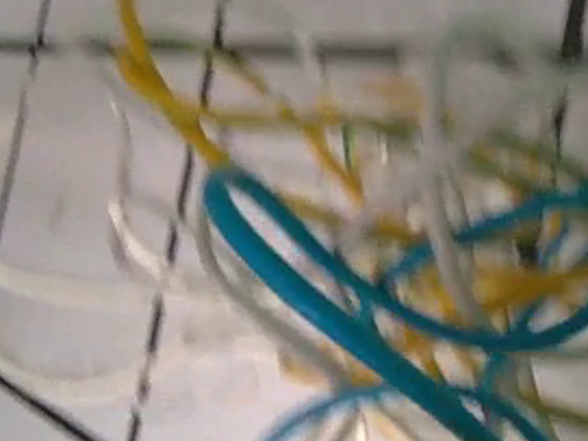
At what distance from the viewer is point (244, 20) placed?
0.200 metres

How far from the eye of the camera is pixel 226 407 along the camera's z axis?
0.184 m

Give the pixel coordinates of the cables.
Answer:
(439, 281)

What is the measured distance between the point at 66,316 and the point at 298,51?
106 mm

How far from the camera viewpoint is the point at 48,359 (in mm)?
248

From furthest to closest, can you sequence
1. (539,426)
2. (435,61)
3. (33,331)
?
(33,331) → (435,61) → (539,426)

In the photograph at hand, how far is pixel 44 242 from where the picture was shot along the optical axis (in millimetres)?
260

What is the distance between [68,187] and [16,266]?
0.036m

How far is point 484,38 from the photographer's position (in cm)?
14.2

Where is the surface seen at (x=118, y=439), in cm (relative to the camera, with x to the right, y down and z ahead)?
(-4.1, 5.3, 21.5)

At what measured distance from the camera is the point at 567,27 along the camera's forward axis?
0.131 meters

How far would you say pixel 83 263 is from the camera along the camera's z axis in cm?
24.0

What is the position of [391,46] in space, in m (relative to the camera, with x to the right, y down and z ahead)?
(0.019, -0.033, 0.161)

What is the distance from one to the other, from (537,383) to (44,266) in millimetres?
170

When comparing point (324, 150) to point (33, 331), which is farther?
point (33, 331)

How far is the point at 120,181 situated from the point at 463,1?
11.0 centimetres

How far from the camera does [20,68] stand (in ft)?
0.958

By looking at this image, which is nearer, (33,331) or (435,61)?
(435,61)
